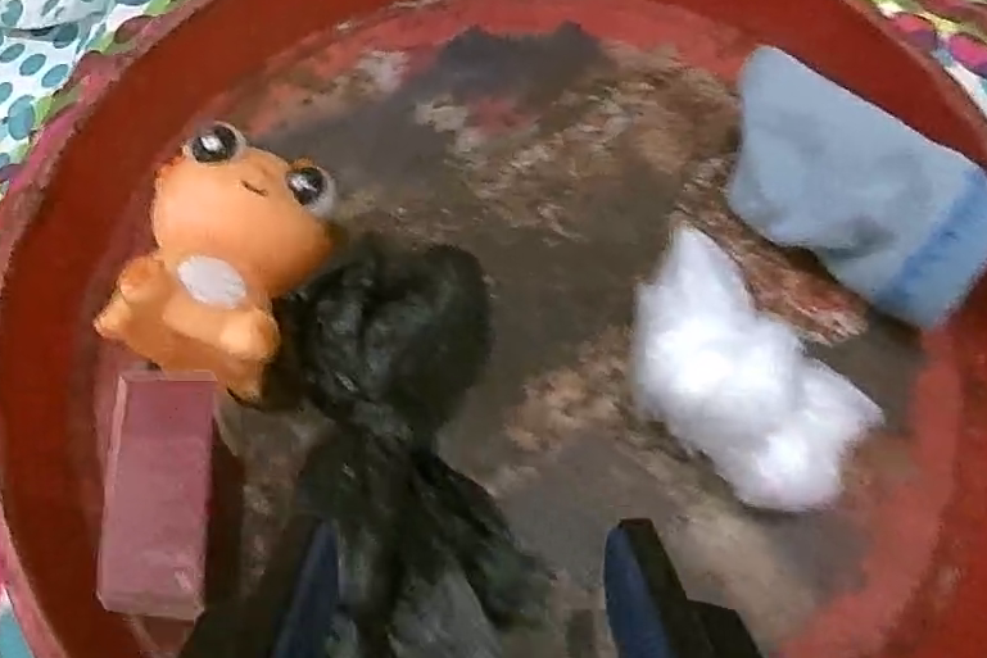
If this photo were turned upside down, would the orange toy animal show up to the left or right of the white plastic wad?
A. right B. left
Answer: A. right
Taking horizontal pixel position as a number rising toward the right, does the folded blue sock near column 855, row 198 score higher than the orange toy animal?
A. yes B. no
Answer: A. yes
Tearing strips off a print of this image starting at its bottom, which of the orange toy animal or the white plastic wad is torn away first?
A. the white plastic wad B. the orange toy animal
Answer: A. the white plastic wad
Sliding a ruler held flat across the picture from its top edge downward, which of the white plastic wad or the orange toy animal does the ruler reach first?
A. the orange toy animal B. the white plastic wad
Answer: A. the orange toy animal
